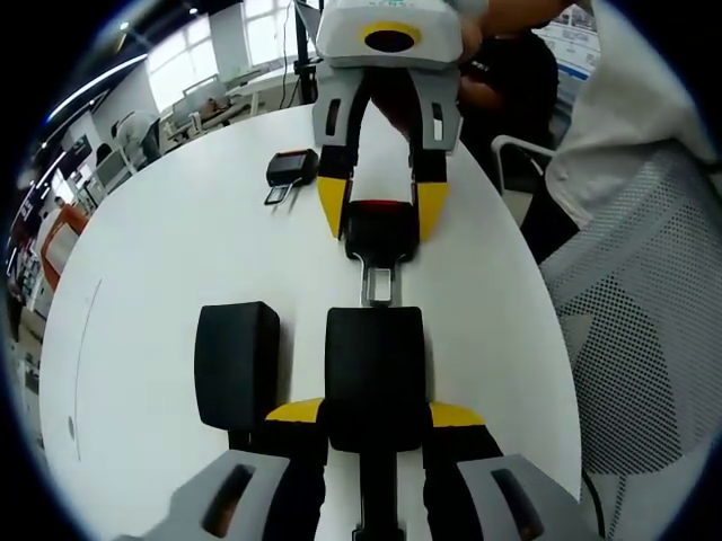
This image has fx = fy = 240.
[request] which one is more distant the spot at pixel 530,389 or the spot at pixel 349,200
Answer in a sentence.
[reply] Depth comparison of the spot at pixel 530,389 and the spot at pixel 349,200: the farther is the spot at pixel 349,200.
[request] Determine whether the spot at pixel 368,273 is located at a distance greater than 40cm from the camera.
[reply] No
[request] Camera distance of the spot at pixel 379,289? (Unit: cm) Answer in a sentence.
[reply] From the viewpoint of this photo, the spot at pixel 379,289 is 15.7cm away.
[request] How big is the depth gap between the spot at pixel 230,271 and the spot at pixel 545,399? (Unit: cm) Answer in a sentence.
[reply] The front-to-back separation from the spot at pixel 545,399 back to the spot at pixel 230,271 is 5.7cm.
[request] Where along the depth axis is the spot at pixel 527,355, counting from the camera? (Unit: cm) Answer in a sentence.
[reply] From the lens, the spot at pixel 527,355 is about 13.1cm away.
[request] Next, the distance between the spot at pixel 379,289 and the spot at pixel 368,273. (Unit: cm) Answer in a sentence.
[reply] The spot at pixel 379,289 and the spot at pixel 368,273 sit about 1.3cm from each other.
